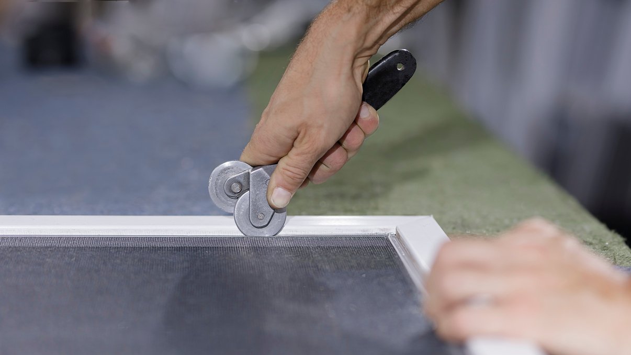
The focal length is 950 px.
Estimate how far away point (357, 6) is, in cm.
70.1
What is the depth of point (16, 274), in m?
0.594
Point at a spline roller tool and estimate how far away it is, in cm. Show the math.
Location: (254, 180)
Edges: (228, 212), (413, 56)
Apparent span = √((413 − 228)² + (212 − 56)²) = 242 px
Actual span ≈ 17.6 cm
Depth = focal length × actual span ÷ apparent span = 950 × 17.6 ÷ 242 = 69.1 cm
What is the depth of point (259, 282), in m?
0.594
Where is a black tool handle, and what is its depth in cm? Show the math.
Location: (388, 77)
Edges: (367, 102), (409, 53)
Apparent span = √((409 − 367)² + (102 − 53)²) = 65 px
Actual span ≈ 5.0 cm
Depth = focal length × actual span ÷ apparent span = 950 × 5.0 ÷ 65 = 73.1 cm
